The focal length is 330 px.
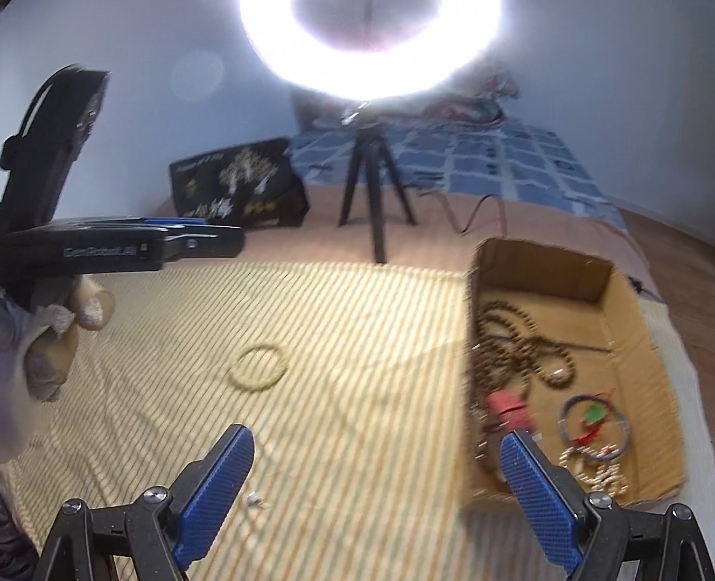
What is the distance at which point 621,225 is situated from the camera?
51.0 cm

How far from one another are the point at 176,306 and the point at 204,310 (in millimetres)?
52

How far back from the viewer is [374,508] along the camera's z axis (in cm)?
19.6

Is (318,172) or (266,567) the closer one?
(266,567)

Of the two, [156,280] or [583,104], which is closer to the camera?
[156,280]

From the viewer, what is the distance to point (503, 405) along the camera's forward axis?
7.36 inches

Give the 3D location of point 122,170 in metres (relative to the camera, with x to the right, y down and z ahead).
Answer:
(-0.507, -0.279, 0.553)

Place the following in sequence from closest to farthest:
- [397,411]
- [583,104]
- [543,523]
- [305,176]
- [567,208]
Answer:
1. [543,523]
2. [397,411]
3. [567,208]
4. [305,176]
5. [583,104]

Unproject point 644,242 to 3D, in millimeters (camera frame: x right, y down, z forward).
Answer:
(1277, -276, 1070)

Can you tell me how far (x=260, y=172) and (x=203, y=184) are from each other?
0.107m

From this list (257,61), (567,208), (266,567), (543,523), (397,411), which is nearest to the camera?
(543,523)

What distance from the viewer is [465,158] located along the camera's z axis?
80.5cm

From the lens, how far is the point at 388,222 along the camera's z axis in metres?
0.514

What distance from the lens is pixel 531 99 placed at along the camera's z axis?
1.227m

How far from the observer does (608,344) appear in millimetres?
271

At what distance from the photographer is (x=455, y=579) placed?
14.7cm

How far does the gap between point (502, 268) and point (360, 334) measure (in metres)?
0.171

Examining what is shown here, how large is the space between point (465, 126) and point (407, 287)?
2.995ft

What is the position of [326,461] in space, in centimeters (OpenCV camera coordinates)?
(-2.5, 12.9, 22.7)

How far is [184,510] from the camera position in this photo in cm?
6.0

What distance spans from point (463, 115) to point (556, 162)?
0.357 metres

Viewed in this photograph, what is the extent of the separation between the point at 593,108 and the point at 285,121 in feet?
4.572
